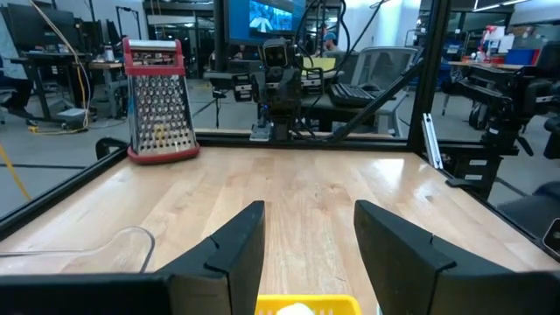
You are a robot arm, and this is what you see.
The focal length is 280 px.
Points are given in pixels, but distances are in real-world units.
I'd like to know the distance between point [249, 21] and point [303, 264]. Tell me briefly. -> Roughly 102.3 cm in a straight line.
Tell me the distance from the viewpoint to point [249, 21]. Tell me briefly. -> Depth: 110.2 cm.
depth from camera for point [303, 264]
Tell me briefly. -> Estimated at 34.3 cm.
